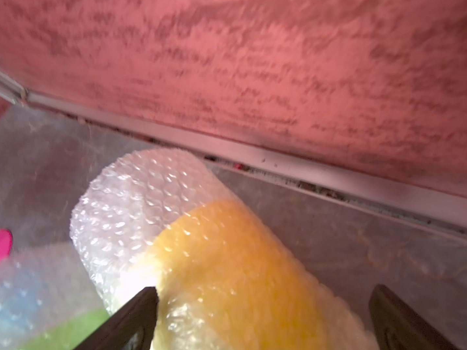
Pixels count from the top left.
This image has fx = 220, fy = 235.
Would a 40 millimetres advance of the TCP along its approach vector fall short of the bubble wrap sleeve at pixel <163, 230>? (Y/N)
N
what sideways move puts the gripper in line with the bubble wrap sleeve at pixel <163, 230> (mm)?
left by 49 millimetres
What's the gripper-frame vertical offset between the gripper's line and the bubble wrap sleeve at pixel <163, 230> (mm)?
up by 17 millimetres
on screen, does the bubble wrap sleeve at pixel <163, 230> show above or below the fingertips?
above
